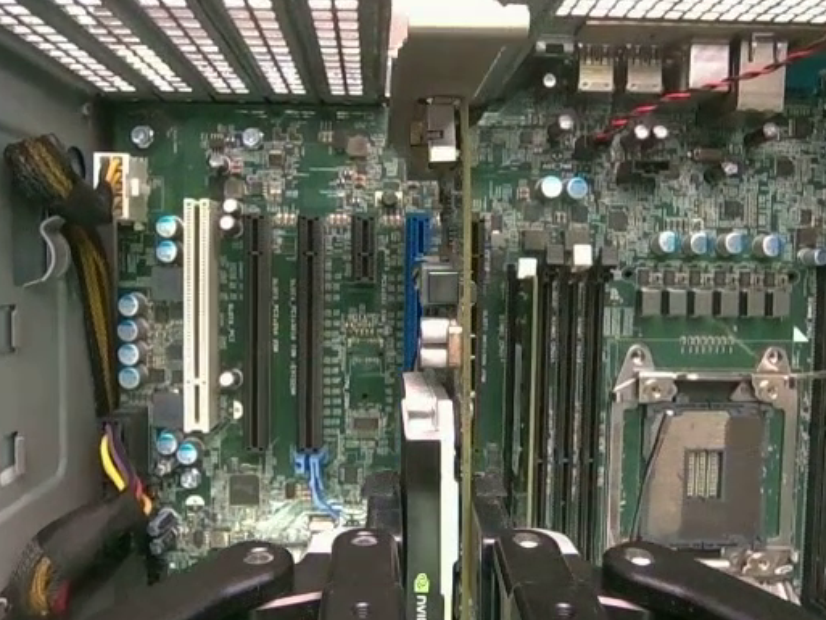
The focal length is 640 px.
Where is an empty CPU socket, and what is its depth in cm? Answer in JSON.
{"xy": [704, 458], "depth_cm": 25.2}
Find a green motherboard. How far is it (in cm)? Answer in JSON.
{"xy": [335, 435], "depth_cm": 24.8}
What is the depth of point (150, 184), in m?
0.241
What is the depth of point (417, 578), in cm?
13.0
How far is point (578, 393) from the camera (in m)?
0.249
